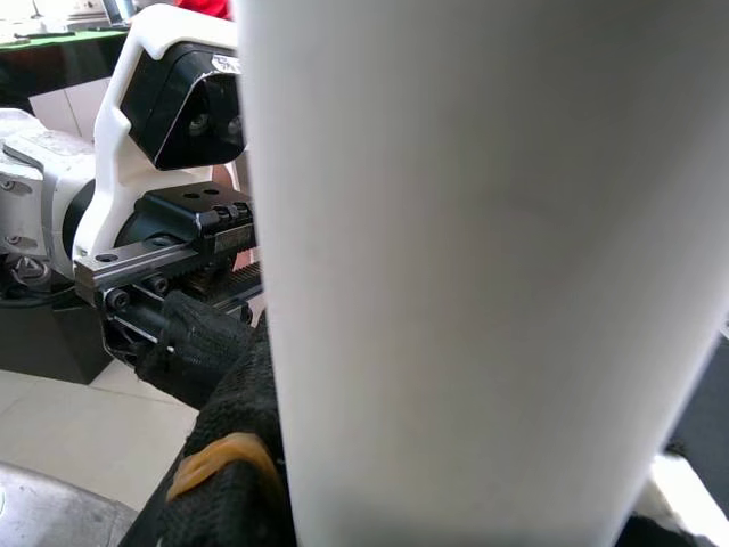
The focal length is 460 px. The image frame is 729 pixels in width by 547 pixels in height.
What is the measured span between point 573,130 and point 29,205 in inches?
8.62

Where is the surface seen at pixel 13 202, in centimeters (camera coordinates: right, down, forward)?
(-14.8, -2.8, 19.1)

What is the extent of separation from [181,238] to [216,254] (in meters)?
0.013

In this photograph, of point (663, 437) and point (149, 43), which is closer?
point (663, 437)

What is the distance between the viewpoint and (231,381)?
0.075 m

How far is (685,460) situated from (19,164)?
24.0 centimetres

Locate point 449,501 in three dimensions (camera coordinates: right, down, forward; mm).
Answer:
(12, 33, 66)

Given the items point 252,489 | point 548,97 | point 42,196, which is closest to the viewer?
point 548,97

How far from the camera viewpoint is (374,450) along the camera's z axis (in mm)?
64

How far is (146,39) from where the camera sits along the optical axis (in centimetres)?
12.3

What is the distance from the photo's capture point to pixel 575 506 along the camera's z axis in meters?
0.064

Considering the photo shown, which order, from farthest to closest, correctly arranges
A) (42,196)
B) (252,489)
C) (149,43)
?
(42,196) > (149,43) > (252,489)

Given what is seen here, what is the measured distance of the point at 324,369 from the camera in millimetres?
62

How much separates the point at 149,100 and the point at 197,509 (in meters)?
0.112

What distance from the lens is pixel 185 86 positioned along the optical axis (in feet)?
0.408

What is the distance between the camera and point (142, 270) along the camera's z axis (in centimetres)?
14.0

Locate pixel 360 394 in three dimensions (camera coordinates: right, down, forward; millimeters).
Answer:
(-1, 17, 61)

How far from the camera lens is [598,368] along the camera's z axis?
54mm

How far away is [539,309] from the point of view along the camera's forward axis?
0.168 ft

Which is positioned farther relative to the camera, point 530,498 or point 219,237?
point 219,237

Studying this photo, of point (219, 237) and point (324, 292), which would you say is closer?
point (324, 292)

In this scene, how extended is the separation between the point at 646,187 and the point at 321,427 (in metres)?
0.051

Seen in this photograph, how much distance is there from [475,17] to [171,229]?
13.1 cm
